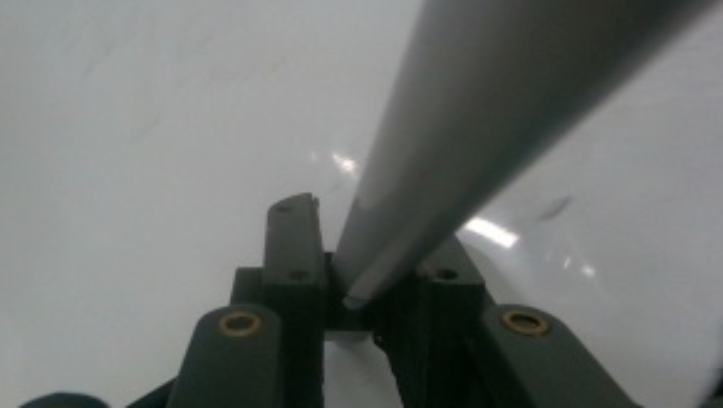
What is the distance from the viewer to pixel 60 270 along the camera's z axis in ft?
0.531

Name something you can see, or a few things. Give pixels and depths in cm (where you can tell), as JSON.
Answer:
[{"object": "slim grey marker-like stick", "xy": [523, 63]}, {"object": "whiteboard", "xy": [85, 161], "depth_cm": 17.2}]

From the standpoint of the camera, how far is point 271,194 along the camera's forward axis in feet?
0.456

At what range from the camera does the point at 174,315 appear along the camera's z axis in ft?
0.459

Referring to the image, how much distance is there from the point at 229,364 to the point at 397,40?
98mm

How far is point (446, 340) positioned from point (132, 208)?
114 mm

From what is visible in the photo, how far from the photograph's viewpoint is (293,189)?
0.431ft

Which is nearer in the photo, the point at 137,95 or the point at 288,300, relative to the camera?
the point at 288,300

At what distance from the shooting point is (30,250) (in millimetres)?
170

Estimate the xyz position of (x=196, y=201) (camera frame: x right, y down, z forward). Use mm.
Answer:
(-47, -1, 148)

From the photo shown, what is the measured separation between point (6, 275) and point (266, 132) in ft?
0.360

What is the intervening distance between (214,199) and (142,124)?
0.043m

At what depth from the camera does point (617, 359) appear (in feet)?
0.478

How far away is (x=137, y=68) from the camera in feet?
0.573

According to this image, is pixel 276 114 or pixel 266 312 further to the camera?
pixel 276 114

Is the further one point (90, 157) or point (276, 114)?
point (90, 157)

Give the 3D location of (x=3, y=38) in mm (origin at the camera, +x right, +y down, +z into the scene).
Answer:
(-152, -71, 212)

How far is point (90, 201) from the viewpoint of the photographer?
0.543 feet
